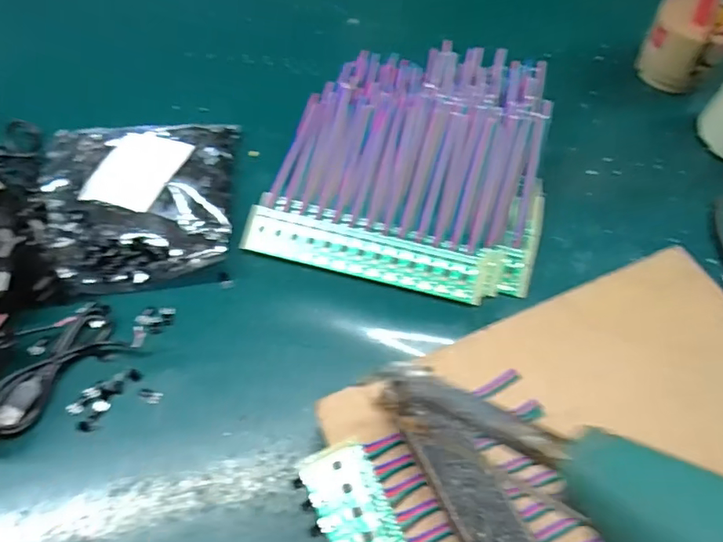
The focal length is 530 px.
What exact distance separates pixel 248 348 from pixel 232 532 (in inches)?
4.23

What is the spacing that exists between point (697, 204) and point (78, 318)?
44.7 cm

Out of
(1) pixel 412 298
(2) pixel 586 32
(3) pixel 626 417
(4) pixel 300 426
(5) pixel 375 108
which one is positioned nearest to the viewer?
(3) pixel 626 417

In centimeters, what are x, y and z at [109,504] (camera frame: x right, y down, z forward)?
(-13.8, 12.8, 28.9)

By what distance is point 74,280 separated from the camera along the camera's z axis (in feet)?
1.15

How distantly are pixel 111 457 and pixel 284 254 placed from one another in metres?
0.16

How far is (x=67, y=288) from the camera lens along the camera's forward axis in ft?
1.14

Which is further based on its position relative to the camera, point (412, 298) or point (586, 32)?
point (586, 32)

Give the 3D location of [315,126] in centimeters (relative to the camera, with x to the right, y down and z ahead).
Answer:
(-3.4, -10.7, 39.0)

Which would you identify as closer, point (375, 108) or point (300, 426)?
point (300, 426)

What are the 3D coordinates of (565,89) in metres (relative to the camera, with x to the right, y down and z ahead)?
(0.180, -0.160, 0.465)

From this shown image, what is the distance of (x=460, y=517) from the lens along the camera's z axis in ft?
0.80

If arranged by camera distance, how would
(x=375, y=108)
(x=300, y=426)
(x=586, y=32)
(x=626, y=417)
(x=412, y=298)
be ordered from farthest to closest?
(x=586, y=32)
(x=375, y=108)
(x=412, y=298)
(x=300, y=426)
(x=626, y=417)

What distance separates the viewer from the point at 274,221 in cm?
37.0

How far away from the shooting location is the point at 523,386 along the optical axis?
29.3 centimetres

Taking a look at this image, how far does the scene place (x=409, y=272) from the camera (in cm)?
35.8

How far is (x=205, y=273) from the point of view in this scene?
0.36 meters

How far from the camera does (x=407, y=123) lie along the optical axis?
37.8 centimetres

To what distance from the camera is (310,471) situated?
10.42 inches

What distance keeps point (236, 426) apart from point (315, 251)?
12.6 cm

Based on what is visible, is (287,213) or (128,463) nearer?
(128,463)

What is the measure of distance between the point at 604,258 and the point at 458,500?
8.44 inches

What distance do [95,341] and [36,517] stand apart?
0.10 metres
